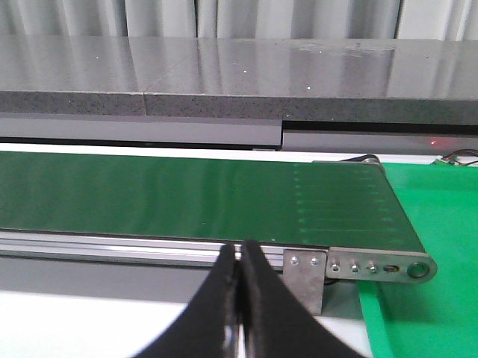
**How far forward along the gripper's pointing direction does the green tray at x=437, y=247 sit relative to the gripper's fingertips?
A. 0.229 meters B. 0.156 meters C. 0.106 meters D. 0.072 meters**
A. 0.229 meters

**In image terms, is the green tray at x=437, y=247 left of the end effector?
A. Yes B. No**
B. No

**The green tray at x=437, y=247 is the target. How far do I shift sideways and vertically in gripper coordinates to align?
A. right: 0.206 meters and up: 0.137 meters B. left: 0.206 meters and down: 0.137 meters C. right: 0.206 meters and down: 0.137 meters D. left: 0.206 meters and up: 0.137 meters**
C. right: 0.206 meters and down: 0.137 meters

